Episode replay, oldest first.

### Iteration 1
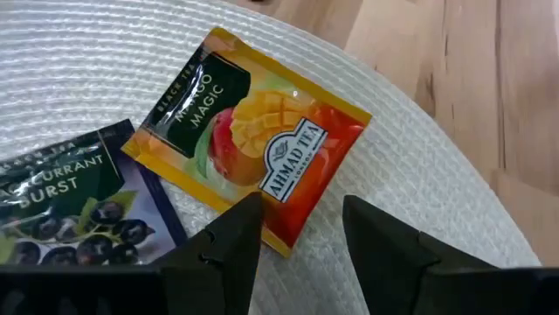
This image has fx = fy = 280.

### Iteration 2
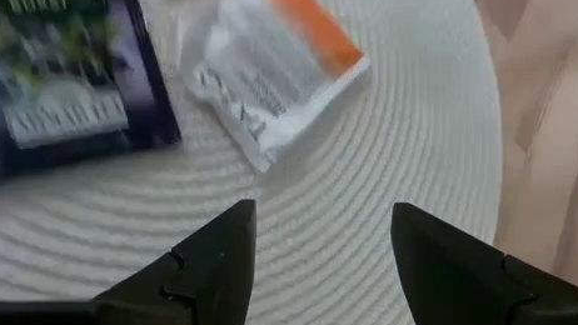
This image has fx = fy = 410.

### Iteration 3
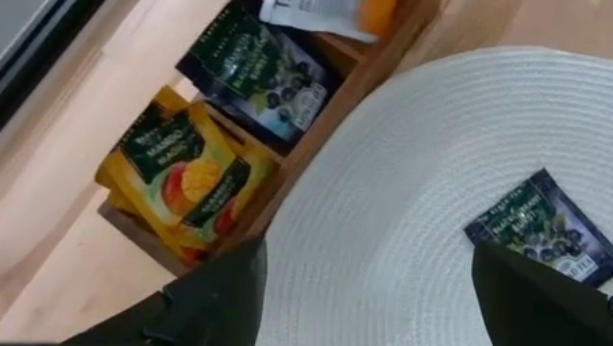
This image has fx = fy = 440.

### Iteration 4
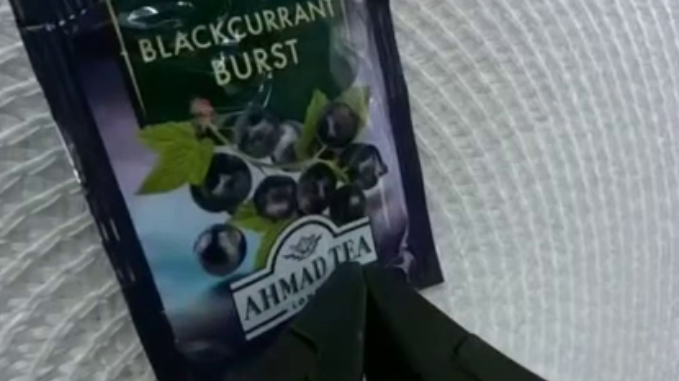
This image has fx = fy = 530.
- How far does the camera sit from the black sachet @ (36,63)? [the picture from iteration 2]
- 5.2 inches
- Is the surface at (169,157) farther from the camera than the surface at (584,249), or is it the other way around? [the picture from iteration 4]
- the surface at (584,249)
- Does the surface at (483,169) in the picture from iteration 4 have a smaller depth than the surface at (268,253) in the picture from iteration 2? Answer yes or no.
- yes
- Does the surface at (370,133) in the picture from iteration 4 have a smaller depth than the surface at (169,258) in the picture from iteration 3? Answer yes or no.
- yes
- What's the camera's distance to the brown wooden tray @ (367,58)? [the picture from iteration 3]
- 10.8 inches
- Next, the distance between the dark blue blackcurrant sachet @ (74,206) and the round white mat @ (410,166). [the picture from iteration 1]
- 4.9 inches
